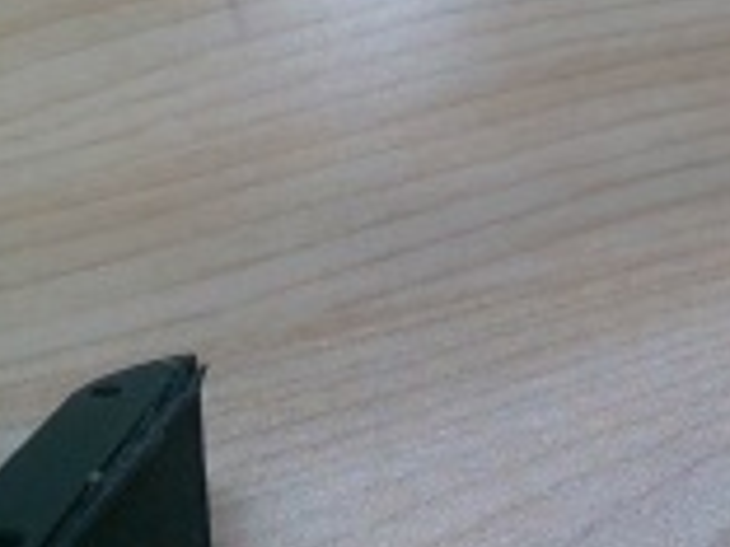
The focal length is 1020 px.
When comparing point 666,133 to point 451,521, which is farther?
point 666,133

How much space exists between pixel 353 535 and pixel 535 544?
0.77 inches

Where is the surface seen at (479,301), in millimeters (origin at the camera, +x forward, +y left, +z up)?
(125, -14, -4)

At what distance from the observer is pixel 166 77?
14.6 centimetres

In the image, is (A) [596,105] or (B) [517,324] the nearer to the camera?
(B) [517,324]

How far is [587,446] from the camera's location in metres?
0.113

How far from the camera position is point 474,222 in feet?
0.432

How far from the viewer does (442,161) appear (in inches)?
5.42

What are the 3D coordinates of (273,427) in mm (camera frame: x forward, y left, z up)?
(115, 10, -17)

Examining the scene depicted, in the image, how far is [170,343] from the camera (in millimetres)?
121

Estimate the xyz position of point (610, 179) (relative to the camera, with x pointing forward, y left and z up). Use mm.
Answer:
(136, -33, 12)

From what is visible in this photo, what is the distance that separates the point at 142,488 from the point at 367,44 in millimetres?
90

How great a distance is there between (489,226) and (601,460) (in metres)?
0.035

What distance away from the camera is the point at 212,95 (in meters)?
0.144

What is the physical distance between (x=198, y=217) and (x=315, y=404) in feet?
0.101

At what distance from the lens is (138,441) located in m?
0.079

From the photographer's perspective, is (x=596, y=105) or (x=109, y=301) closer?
(x=109, y=301)

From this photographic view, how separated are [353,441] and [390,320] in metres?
0.017

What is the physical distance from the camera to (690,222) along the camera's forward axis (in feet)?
0.433

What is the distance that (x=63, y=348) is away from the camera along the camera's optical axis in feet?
0.394

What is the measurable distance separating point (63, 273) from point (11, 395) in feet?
0.056
